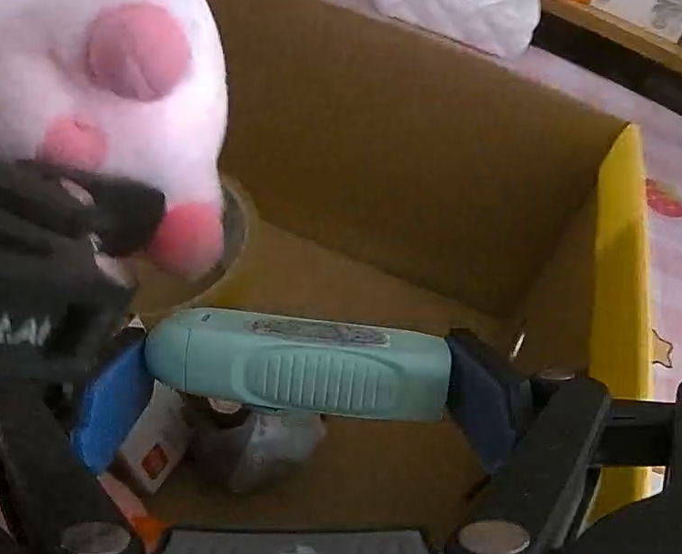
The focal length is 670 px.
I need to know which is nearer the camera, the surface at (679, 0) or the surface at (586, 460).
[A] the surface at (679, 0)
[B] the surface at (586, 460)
[B]
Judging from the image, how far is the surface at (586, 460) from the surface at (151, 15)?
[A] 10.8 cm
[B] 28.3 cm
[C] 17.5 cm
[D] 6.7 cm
[A]
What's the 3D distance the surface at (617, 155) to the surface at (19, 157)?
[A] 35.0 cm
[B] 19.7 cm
[B]
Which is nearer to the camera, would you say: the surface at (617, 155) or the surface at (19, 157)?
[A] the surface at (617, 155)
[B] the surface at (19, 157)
[B]
